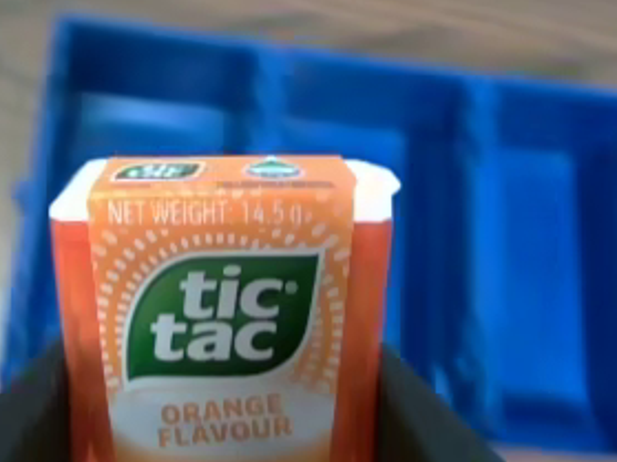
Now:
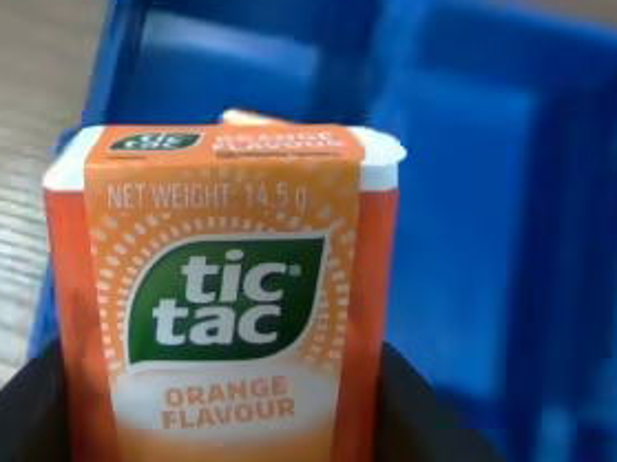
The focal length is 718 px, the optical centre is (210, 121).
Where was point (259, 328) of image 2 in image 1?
moved
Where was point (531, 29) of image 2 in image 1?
[376, 75]
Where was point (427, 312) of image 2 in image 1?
hidden
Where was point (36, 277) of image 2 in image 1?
[0, 322]
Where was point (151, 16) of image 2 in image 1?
[82, 96]
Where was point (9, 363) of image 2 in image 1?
out of view
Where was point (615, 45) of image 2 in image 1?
[442, 81]
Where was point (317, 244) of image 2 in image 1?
moved
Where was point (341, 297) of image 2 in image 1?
moved
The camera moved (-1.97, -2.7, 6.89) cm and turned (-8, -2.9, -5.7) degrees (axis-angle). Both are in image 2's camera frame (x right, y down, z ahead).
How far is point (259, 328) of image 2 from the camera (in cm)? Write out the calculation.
Match in image 1: it moved, so can't triangulate
Depth by eye ≈ 7.7 cm
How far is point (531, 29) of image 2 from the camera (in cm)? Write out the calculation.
Match in image 1: (376, 75)
Lens distortion: small
Corrected for the turn = (376, 75) rotated by (8, 2.9, 5.7) degrees = (427, -9)
Disparity in x = 427 − 531 = -104 px
Pixels from centre = 427 − 210 = 217 px
Depth = (focal length × move right − pixels from centre × move ahead) / disparity = (718 × (-1.97) − 217 × 6.89) / (-104) = (-1414.46 − 1495.13) / (-104) = -2909.59 / (-104) = 28.0 cm
